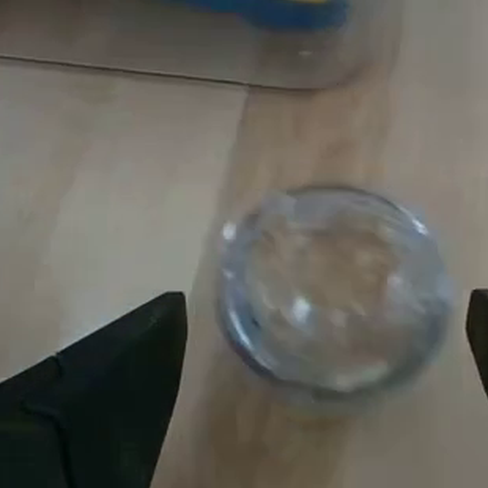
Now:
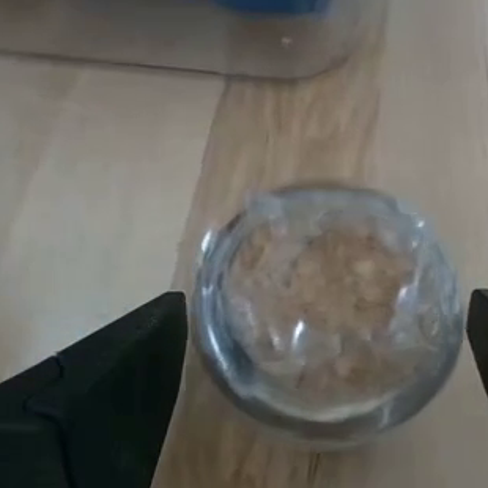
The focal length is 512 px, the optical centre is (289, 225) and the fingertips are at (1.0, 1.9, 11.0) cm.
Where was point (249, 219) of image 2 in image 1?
[267, 215]
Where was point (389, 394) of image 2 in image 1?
[383, 363]
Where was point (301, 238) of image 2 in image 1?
[310, 231]
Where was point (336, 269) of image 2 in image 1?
[339, 258]
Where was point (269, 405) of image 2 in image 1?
[281, 371]
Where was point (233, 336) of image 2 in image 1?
[251, 313]
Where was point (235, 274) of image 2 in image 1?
[253, 261]
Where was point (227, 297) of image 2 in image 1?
[246, 281]
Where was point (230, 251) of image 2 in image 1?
[250, 241]
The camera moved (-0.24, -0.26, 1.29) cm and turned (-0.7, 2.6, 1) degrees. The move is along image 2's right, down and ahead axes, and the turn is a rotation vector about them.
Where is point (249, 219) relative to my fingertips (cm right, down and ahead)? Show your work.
In image 1: (267, 215)
Lens distortion: small
Corrected for the turn = (267, 215) rotated by (0.7, -2.6, -1) degrees = (243, 209)
Shift in y = 209 - 219 = -10 px
Pixels from centre = 209 - 225 = -16 px
Depth = (focal length * move down - pixels from centre * move ahead) / shift = (512 * (-0.26) - (-16) * 1.29) / (-10) = (-133.12 - (-20.64)) / (-10) = -112.48 / (-10) = 11.2 cm
Right of the camera = (x - centre x) * depth / focal length = (249 - 289) * 11.2 / 512 = -0.9 cm
Down from the camera = (y - centre y) * depth / focal length = (219 - 225) * 11.2 / 512 = -0.1 cm
From the fingertips = (right, down, depth) - fingertips = (-0.9, -0.1, 11.2) - (1.0, 1.9, 11.0) = (-1.9, -2.0, 0.2) cm
Between the fingers? no
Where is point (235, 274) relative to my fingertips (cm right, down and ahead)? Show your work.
In image 1: (253, 261)
Lens distortion: small
Corrected for the turn = (253, 261) rotated by (0.7, -2.6, -1) degrees = (230, 256)
Shift in y = 256 - 274 = -18 px
Pixels from centre = 256 - 225 = 31 px
Depth = (focal length * move down - pixels from centre * move ahead) / shift = (512 * (-0.26) - 31 * 1.29) / (-18) = (-133.12 - 39.99) / (-18) = -173.11 / (-18) = 9.6 cm
Right of the camera = (x - centre x) * depth / focal length = (235 - 289) * 9.6 / 512 = -1.0 cm
Down from the camera = (y - centre y) * depth / focal length = (274 - 225) * 9.6 / 512 = 0.9 cm
From the fingertips = (right, down, depth) - fingertips = (-1.0, 0.9, 9.6) - (1.0, 1.9, 11.0) = (-2.0, -1.0, -1.4) cm
Between the fingers? maybe
